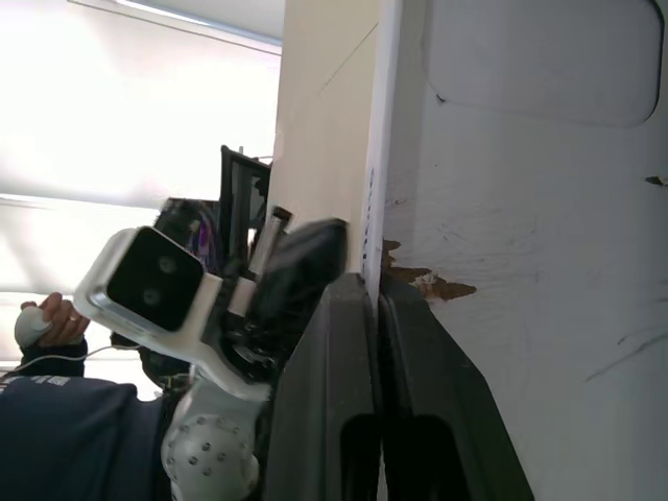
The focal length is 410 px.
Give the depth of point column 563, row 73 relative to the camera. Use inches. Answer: 4.8 in.
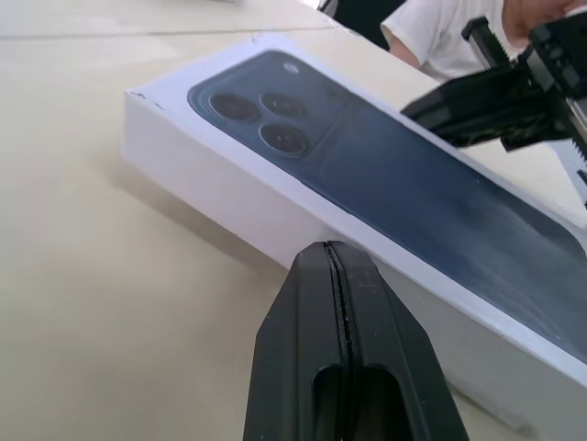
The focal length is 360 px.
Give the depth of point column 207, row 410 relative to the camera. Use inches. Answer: 3.7 in.
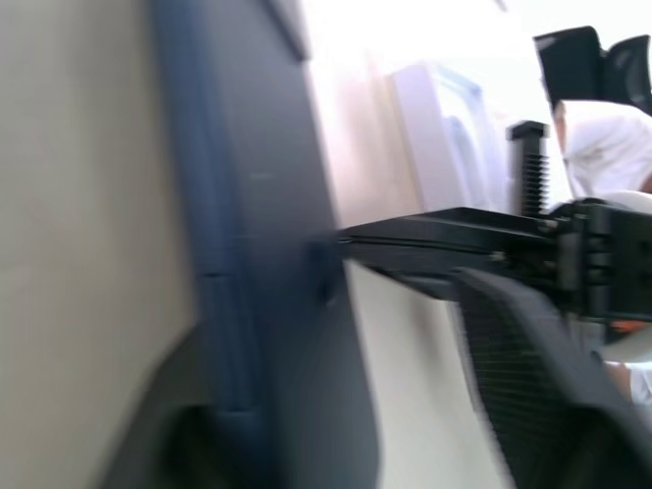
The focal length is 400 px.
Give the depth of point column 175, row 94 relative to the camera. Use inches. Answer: 2.7 in.
